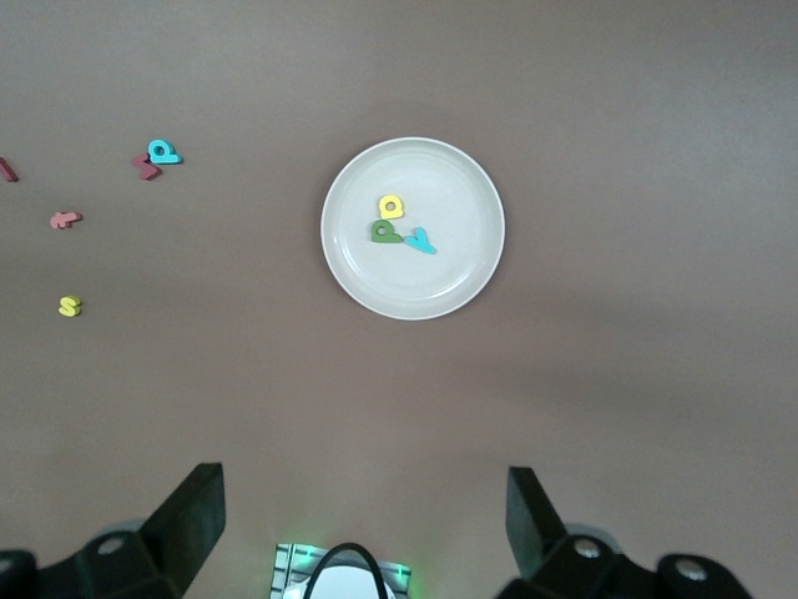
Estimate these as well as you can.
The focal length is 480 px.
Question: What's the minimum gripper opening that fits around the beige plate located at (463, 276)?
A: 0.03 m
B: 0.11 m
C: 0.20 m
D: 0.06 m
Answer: C

